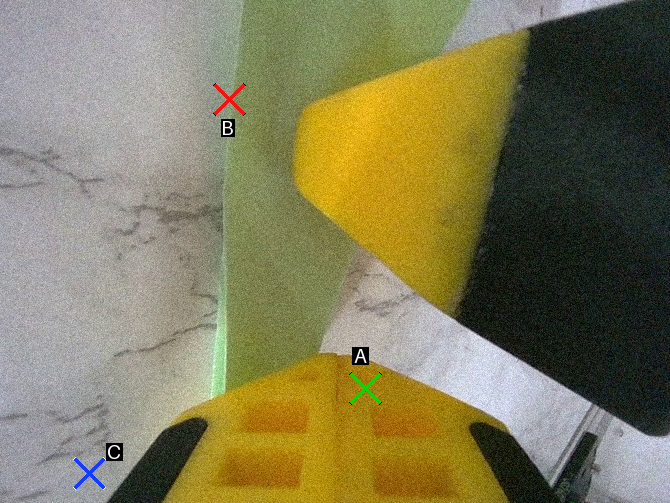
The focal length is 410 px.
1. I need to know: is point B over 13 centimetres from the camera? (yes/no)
No.
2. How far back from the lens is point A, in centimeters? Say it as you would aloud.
Seven centimetres.
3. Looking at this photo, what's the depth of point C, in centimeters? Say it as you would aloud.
Seven centimetres.
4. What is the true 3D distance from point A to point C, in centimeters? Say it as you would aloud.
Five centimetres.
